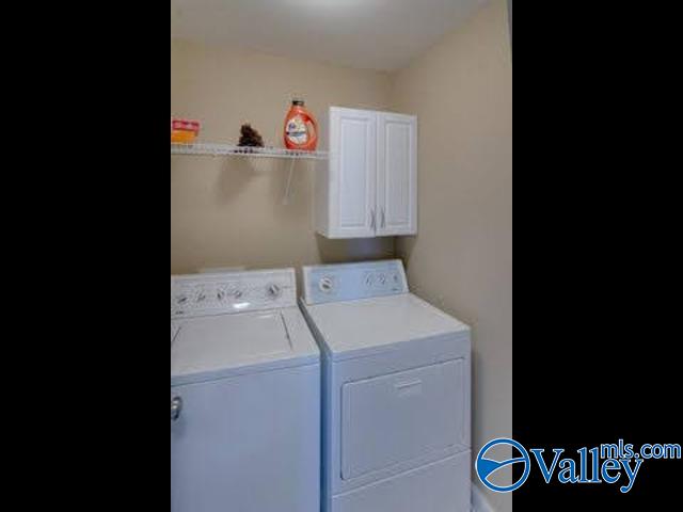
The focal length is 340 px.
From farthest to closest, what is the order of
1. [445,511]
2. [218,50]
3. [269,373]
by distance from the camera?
[218,50]
[445,511]
[269,373]

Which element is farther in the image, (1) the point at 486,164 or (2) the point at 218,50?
(2) the point at 218,50

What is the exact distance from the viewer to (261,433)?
51.1 inches

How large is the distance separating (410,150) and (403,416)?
1506 millimetres

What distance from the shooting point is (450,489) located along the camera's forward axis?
5.13ft

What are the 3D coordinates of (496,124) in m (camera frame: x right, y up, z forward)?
(0.70, 0.60, 1.52)

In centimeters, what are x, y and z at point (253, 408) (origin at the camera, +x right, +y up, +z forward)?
(-34, -58, 129)

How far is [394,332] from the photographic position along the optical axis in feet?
5.11

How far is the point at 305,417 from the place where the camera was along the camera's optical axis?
4.45 feet

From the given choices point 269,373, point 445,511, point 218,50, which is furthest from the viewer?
point 218,50

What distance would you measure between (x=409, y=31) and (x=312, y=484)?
223 centimetres

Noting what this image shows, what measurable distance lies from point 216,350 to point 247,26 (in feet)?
5.35

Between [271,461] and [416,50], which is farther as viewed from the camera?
[416,50]

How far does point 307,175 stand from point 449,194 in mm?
904

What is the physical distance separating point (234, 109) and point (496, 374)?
204cm

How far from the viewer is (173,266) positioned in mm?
1968

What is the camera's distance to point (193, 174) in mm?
1968

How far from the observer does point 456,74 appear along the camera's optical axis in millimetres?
1764

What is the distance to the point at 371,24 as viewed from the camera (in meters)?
1.73

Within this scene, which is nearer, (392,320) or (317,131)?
(392,320)

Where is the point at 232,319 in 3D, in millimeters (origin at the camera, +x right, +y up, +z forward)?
(-565, -328, 1741)

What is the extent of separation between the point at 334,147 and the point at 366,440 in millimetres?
1467

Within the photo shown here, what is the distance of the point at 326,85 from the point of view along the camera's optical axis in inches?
87.4
